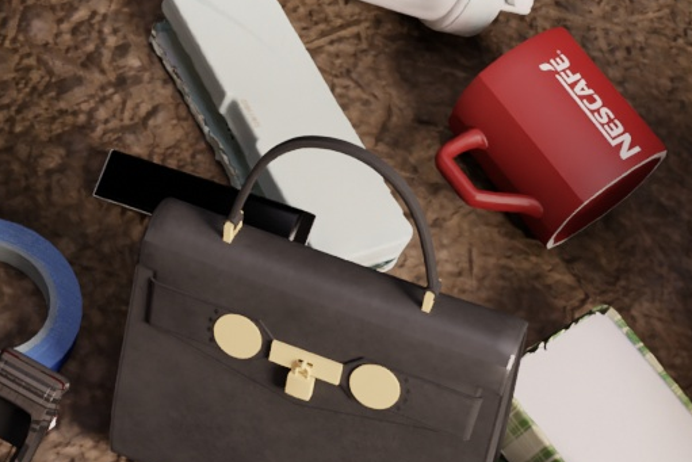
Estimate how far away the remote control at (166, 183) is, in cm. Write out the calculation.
Edges: (100, 173), (308, 239)
Real size across the view ≈ 11.6 cm
Apparent size = √((308 − 100)² + (239 − 173)²) = 218 px
Focal length ≈ 1240 px
Distance from the camera = focal length × real size ÷ apparent size = 1240 × 11.6 ÷ 218 = 66.0 cm
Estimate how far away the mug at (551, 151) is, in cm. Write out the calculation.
Edges: (478, 73), (601, 217)
Real size across the view ≈ 11.1 cm
Apparent size = √((601 − 478)² + (217 − 73)²) = 189 px
Distance from the camera = focal length × real size ÷ apparent size = 1240 × 11.1 ÷ 189 = 72.8 cm
